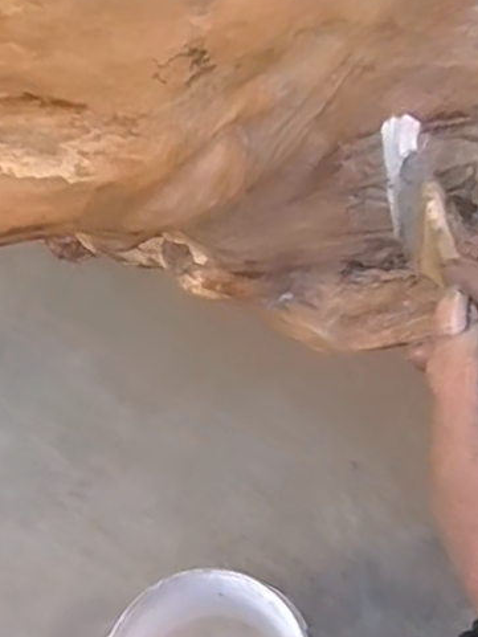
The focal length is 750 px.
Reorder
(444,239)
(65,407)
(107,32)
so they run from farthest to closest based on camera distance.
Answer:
(65,407) > (444,239) > (107,32)

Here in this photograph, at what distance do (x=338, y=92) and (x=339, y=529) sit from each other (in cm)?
49.2

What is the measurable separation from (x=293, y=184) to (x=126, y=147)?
13.3 cm

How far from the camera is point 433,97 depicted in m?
0.397

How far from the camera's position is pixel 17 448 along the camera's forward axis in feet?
2.612

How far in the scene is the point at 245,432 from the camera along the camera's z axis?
31.06 inches

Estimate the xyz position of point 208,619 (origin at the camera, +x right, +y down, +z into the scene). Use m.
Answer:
(-0.028, 0.282, 0.666)

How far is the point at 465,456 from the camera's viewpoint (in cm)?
25.6

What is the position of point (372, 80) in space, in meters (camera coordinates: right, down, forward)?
(0.067, -0.115, 0.388)

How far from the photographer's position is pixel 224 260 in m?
0.464

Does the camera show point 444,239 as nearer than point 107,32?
No

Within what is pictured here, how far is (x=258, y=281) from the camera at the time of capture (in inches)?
18.80

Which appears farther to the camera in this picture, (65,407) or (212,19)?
(65,407)

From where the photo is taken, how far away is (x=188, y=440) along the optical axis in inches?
30.92

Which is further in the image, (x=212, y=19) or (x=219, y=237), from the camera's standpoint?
(x=219, y=237)

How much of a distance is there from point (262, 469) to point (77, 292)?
311 mm

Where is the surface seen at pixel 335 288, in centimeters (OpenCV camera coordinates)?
(6.4, -1.7, 49.5)

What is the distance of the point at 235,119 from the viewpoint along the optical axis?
1.141 feet

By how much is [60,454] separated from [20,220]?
1.817ft

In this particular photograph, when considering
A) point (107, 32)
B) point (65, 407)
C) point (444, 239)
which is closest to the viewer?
point (107, 32)

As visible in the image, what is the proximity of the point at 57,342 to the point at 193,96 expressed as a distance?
0.600 meters

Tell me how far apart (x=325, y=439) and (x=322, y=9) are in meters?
0.523

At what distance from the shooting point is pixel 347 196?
0.425m
